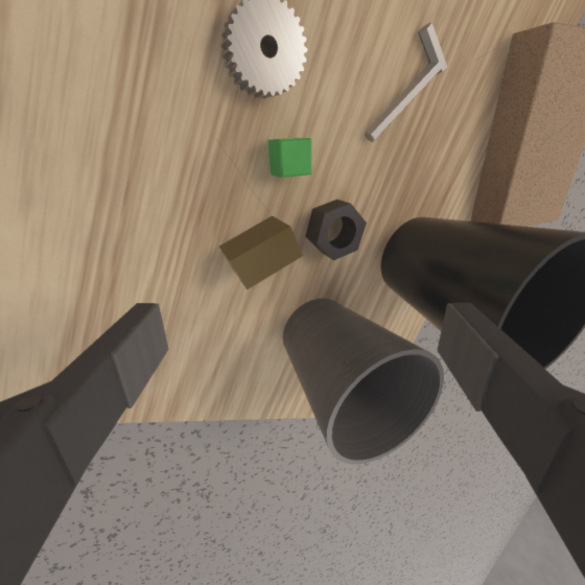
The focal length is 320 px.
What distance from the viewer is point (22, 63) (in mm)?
127

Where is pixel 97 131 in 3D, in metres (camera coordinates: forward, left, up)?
(0.145, 0.089, 0.074)

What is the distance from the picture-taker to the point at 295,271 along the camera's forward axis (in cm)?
21.7

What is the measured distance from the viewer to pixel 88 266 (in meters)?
0.17

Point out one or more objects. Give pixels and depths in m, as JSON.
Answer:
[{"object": "box", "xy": [535, 129], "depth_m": 0.218}, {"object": "nut", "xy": [347, 231], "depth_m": 0.212}, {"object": "block", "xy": [261, 251], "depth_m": 0.170}, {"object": "hex key", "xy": [416, 85], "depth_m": 0.191}, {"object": "gear", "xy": [277, 44], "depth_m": 0.148}, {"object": "cube", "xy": [290, 157], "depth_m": 0.166}]

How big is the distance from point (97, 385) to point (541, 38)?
29.8 cm

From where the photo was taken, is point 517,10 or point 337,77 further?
point 517,10

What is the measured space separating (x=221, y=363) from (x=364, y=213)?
0.473 ft

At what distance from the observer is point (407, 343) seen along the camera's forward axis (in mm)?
169

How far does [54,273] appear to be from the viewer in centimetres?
16.1

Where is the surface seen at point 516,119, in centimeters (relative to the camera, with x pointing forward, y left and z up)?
(21.8, -15.4, 11.9)

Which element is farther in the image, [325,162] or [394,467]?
[394,467]

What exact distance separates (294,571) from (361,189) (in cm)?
45.0

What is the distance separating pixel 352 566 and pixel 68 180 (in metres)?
0.57

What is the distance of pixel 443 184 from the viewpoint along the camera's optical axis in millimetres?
239

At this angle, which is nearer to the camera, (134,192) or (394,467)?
(134,192)

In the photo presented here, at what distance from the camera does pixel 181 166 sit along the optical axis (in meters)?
0.16

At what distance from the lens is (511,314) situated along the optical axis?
218 mm
